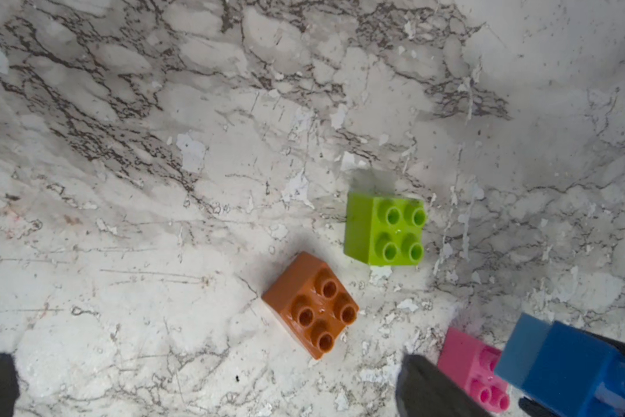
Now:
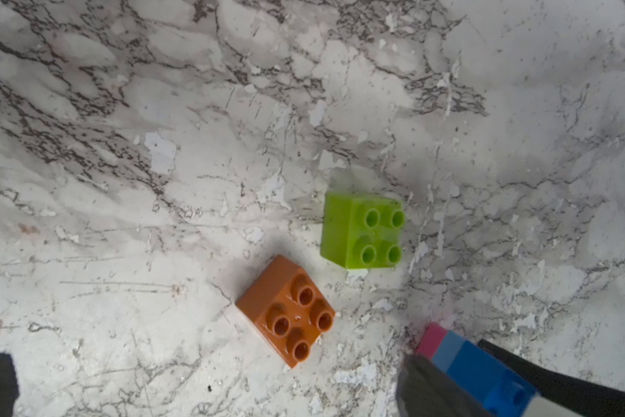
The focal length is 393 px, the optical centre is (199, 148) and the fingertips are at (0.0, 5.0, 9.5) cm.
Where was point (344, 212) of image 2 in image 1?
[366, 210]
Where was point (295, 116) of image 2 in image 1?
[317, 119]
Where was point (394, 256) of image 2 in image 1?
[416, 254]
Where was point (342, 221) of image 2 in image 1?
[364, 219]
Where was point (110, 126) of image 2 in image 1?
[146, 127]
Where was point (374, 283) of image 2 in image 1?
[398, 283]
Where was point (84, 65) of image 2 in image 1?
[122, 72]
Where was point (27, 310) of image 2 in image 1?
[70, 295]
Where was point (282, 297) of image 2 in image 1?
[306, 289]
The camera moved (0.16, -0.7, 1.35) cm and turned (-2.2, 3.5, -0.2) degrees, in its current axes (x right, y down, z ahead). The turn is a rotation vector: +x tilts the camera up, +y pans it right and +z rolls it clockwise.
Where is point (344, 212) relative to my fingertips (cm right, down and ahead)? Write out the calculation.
In image 1: (366, 210)
Lens distortion: small
Without the rotation = (366, 210) rotated by (2.2, -3.5, 0.2) degrees = (337, 194)
Shift in y = 194 - 212 = -18 px
Pixels from centre = 194 - 148 = 46 px
Depth = (focal length * move down - pixels from centre * move ahead) / shift = (393 * (-0.7) - 46 * 1.35) / (-18) = (-275.1 - 62.1) / (-18) = -337.2 / (-18) = 18.7 cm
Right of the camera: about 6.9 cm
Down from the camera: about 2.8 cm
From the fingertips = (right, down, depth) - fingertips = (6.9, 2.8, 18.7) - (0.0, 5.0, 9.5) = (6.9, -2.2, 9.2) cm
Between the fingers? no
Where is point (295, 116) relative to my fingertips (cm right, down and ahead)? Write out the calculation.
In image 1: (317, 119)
Lens distortion: small
Without the rotation = (317, 119) rotated by (2.2, -3.5, 0.2) degrees = (292, 105)
Shift in y = 105 - 116 = -11 px
Pixels from centre = 105 - 148 = -43 px
Depth = (focal length * move down - pixels from centre * move ahead) / shift = (393 * (-0.7) - (-43) * 1.35) / (-11) = (-275.1 - (-58.05)) / (-11) = -217.05 / (-11) = 19.7 cm
Right of the camera = (x - centre x) * depth / focal length = (295 - 199) * 19.7 / 393 = 4.8 cm
Down from the camera = (y - centre y) * depth / focal length = (116 - 148) * 19.7 / 393 = -1.6 cm
From the fingertips = (right, down, depth) - fingertips = (4.8, -1.6, 19.7) - (0.0, 5.0, 9.5) = (4.8, -6.6, 10.2) cm
Between the fingers? no
